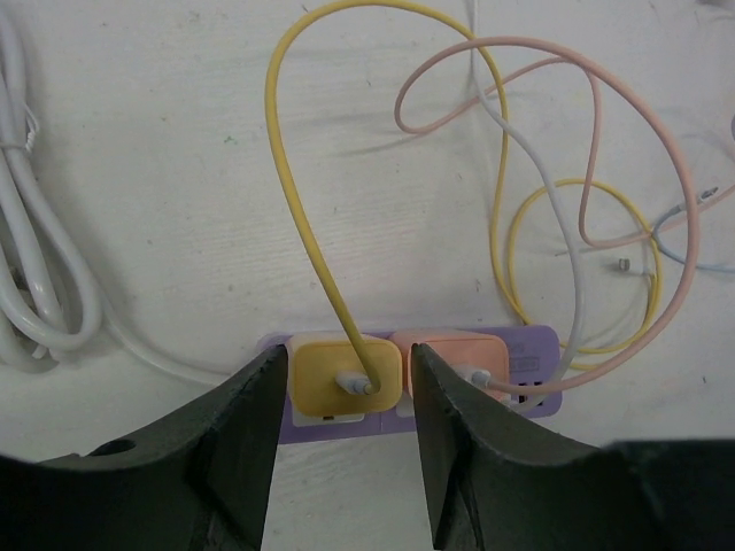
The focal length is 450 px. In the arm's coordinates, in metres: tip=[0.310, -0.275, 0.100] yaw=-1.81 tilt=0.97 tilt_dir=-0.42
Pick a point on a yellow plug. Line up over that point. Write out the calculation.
Yellow plug: at (345, 374)
Where the gripper would land: (340, 350)
Gap right in the image ~ 0.001 m
Gap up in the image ~ -0.008 m
Image right, in the arm's axes = (cos(yaw), sin(yaw)) = (cos(-1.81), sin(-1.81)) = (-0.237, -0.972)
Image up, in the arm's axes = (-sin(yaw), cos(yaw)) = (0.972, -0.237)
Move = gap right * image right + gap up * image up = 0.001 * (-0.237, -0.972) + (-0.008) * (0.972, -0.237) = (-0.008, 0.001) m
New position = tip + move = (0.310, -0.275) + (-0.008, 0.001) = (0.302, -0.274) m
Length of the move = sqrt((-0.008)**2 + 0.001**2) = 0.008 m
Lined up before moving (within 0.02 m)? 0.008 < 0.02, so yes
